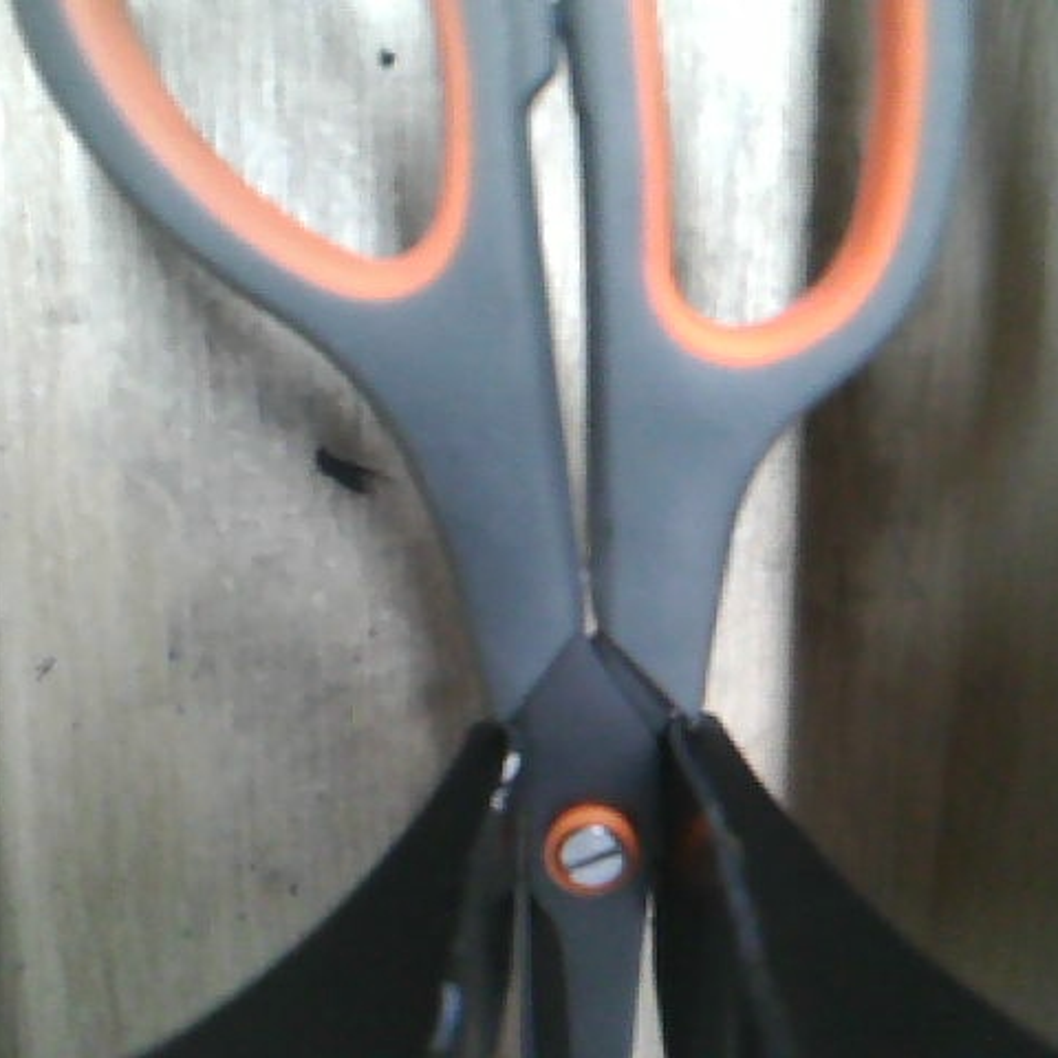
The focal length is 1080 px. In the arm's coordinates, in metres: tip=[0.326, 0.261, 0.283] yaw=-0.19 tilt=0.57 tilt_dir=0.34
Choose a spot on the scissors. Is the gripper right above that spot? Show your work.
Scissors: pixel (594, 814)
Where the gripper would land: (600, 799)
Offset right in the image ~ -0.003 m
Offset up in the image ~ 0.001 m
Image right, in the arm's axes = (cos(yaw), sin(yaw)) = (cos(-0.19), sin(-0.19)) = (0.982, -0.189)
Image up, in the arm's axes = (-sin(yaw), cos(yaw)) = (0.189, 0.982)
Move = offset right * image right + offset up * image up = -0.003 * (0.982, -0.189) + 0.001 * (0.189, 0.982) = (-0.003, 0.002) m
New position = tip + move = (0.326, 0.261) + (-0.003, 0.002) = (0.323, 0.263) m
Distance to move = sqrt((-0.003)**2 + 0.002**2) = 0.004 m
Lined up (within 0.02 m)? 0.004 < 0.02, so yes
